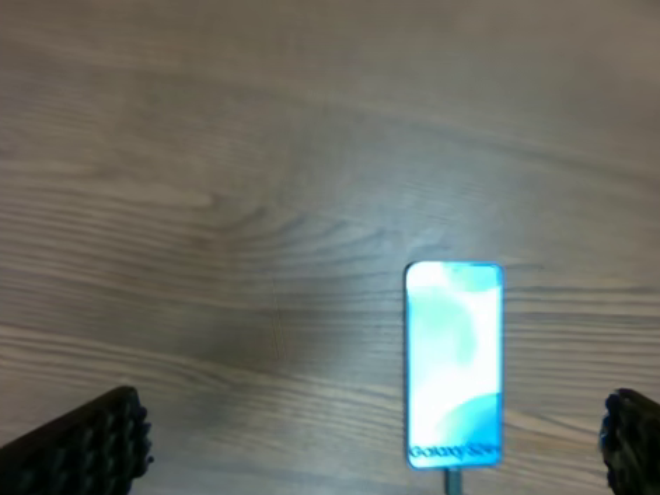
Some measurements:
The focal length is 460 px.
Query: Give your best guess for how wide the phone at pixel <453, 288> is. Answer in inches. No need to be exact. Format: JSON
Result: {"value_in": 3}
